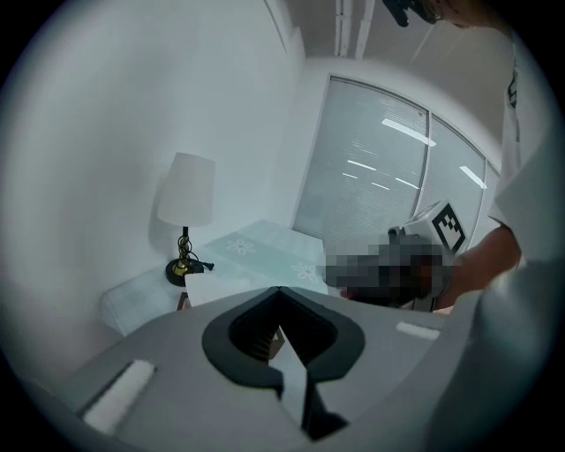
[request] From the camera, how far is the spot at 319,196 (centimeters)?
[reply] 116.7 cm
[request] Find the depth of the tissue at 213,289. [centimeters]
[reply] 24.2 cm
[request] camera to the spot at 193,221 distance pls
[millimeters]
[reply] 293 mm
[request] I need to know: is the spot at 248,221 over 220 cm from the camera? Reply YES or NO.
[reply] NO
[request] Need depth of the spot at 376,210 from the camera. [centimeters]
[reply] 105.9 cm
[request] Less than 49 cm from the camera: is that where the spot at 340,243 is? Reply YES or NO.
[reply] NO
